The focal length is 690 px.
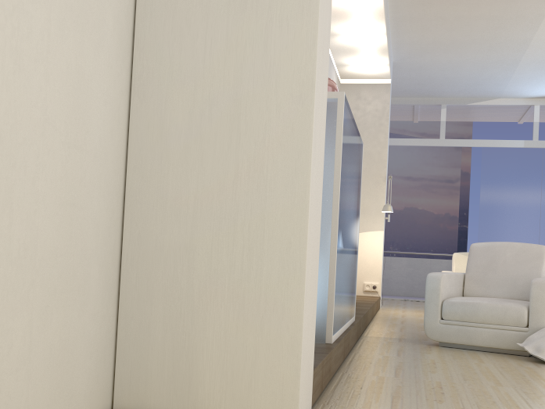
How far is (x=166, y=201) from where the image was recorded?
8.63 ft

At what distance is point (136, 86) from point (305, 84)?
25.9 inches

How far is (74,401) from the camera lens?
7.59 ft

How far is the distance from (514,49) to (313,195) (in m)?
7.77

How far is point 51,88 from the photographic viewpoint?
6.97 ft

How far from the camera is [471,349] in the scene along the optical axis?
5.25m

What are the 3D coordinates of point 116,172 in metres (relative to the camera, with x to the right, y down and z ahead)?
(-0.59, -0.12, 2.60)

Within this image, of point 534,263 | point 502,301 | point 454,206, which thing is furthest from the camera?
point 454,206

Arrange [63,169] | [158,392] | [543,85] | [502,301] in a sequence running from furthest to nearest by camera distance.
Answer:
[543,85] → [502,301] → [158,392] → [63,169]

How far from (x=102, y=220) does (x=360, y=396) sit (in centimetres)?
147

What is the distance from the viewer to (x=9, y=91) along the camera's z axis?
1903mm

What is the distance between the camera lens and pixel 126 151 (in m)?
2.69

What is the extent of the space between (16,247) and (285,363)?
3.43ft

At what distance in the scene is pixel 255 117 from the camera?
8.50ft

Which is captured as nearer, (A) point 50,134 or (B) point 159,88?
(A) point 50,134

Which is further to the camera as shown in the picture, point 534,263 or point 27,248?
point 534,263

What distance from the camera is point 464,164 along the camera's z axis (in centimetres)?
1974

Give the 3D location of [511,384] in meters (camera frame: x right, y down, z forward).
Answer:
(1.30, 0.98, 3.75)

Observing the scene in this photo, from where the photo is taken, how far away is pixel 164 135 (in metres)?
2.65

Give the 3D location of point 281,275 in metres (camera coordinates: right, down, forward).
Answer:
(0.03, 0.26, 2.52)

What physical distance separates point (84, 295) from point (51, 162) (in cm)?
50

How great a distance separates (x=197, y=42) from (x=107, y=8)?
0.35 metres

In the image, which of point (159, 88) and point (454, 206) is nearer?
point (159, 88)
